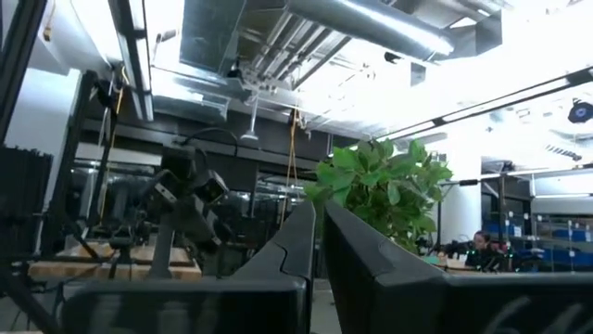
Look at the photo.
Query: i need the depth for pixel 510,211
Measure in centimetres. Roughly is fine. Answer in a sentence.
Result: Pixel 510,211 sits about 454 centimeters away.
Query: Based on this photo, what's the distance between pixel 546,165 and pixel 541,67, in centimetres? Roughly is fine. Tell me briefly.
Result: Approximately 226 centimeters.
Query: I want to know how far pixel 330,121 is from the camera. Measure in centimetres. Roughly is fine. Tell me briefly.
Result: Estimated at 525 centimeters.
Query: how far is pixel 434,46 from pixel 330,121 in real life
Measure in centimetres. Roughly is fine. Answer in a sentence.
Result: I get 251 centimeters.
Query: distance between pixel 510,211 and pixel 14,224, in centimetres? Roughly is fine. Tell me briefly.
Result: Estimated: 576 centimeters.
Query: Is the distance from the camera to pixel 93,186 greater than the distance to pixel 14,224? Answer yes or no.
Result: yes
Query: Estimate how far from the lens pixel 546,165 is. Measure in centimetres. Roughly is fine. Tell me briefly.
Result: Estimated at 458 centimeters.
